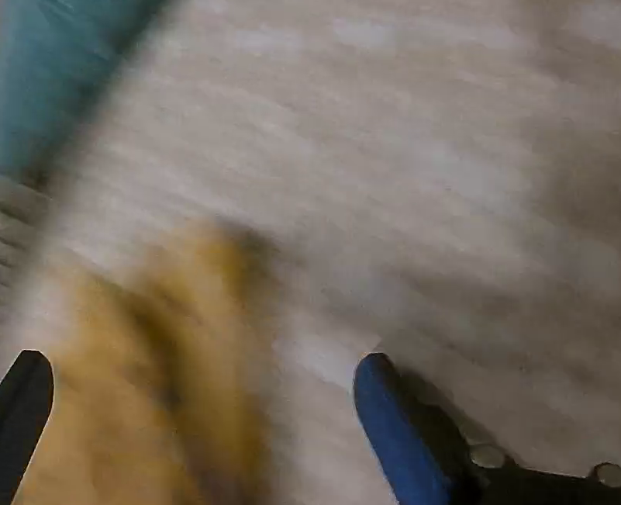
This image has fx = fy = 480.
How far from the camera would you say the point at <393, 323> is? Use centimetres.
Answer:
~12.5 centimetres
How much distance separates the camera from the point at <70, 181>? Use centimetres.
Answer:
~45.6 centimetres
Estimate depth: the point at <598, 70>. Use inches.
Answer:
~3.6 inches
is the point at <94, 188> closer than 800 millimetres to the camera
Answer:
Yes
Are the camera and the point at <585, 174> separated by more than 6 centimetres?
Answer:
Yes
